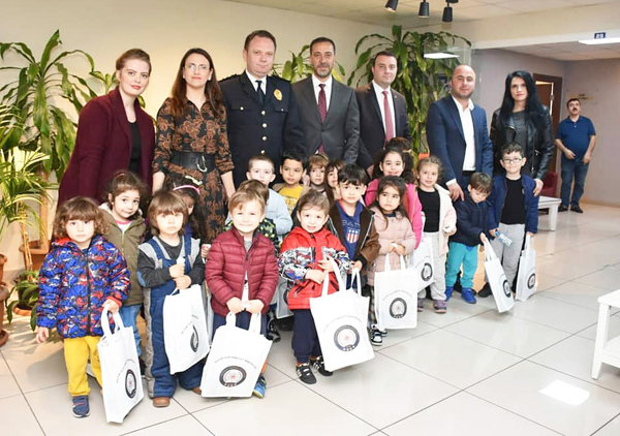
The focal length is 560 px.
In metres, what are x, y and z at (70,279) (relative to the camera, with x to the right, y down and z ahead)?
(-1.04, 0.27, 2.43)

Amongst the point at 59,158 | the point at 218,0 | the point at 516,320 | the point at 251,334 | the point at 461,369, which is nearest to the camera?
the point at 251,334

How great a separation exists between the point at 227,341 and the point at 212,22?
173 inches

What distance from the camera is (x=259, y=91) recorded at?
3488mm

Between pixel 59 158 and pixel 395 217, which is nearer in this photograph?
pixel 395 217

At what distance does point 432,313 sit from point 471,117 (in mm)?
1501

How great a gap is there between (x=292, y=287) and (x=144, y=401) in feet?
2.91

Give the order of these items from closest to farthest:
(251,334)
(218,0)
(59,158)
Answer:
(251,334) → (59,158) → (218,0)

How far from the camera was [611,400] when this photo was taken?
2.71m

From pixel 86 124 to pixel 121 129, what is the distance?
6.9 inches

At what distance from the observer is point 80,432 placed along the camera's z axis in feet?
7.68

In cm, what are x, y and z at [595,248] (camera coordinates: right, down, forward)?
(307, 33, 603)

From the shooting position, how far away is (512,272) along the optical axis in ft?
13.9

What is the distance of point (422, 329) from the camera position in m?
3.57

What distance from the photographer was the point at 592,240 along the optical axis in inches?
254

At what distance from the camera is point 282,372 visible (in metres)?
2.93

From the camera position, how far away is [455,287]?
439 cm

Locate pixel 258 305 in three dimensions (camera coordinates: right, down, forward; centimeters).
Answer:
(-24, 40, 259)

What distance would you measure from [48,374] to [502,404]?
2.26 meters

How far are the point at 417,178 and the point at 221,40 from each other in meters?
3.18

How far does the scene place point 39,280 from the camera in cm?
244

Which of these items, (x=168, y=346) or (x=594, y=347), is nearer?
(x=168, y=346)

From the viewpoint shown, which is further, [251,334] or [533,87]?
[533,87]
